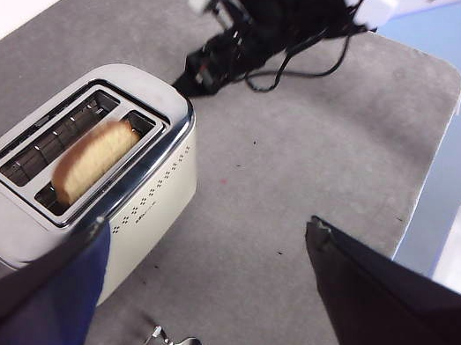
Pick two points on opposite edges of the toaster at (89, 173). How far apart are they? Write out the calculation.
Real size: about 25.0 cm
Edges: (7, 265), (169, 85)
Apparent size = sqrt((169 - 7)^2 + (265 - 85)^2) = 242 px
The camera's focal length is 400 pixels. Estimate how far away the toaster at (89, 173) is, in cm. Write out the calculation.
Distance from the camera = focal length * real size / apparent size = 400 * 25.0 / 242 = 41.3 cm
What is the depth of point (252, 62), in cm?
59.9
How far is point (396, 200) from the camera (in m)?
0.587
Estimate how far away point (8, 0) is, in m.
0.756
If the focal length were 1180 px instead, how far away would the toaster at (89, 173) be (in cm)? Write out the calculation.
Distance from the camera = focal length * real size / apparent size = 1180 * 25.0 / 242 = 121.9 cm
